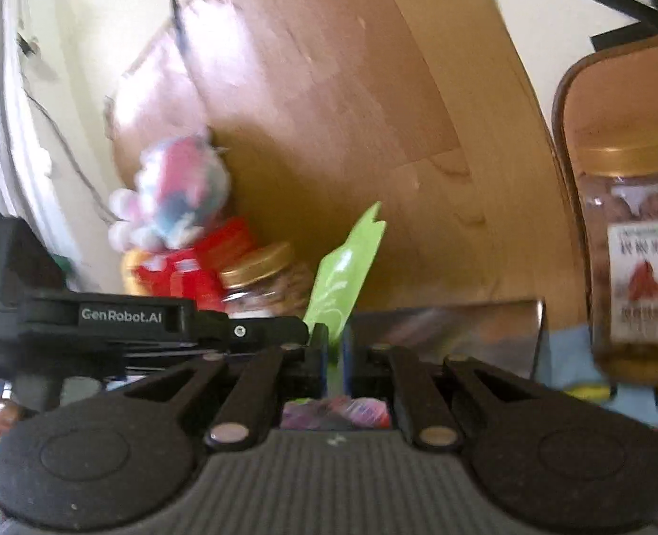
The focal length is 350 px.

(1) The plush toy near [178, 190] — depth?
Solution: 412mm.
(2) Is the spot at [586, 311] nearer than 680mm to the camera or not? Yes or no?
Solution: Yes.
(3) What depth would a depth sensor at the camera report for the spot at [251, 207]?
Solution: 495mm.
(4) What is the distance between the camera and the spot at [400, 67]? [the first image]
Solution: 298mm.
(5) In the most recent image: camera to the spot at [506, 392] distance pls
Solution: 70mm.
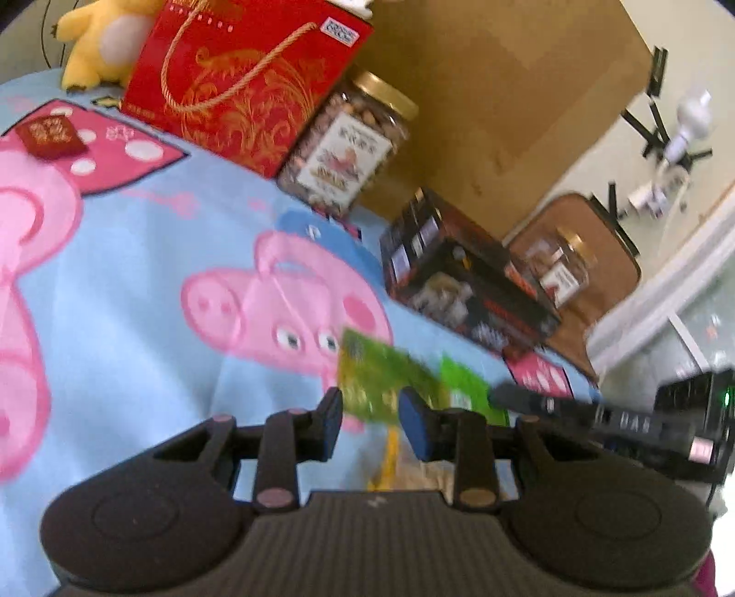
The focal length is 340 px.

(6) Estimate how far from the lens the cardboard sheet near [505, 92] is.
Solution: 377mm.
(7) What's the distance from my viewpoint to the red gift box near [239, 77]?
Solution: 245mm.
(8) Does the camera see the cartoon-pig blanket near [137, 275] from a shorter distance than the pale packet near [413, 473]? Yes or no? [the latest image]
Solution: Yes.
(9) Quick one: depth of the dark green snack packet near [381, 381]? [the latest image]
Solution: 231mm.
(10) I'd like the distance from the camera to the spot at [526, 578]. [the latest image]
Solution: 37mm.
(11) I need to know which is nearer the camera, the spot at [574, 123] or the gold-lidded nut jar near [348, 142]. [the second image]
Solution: The gold-lidded nut jar near [348, 142].
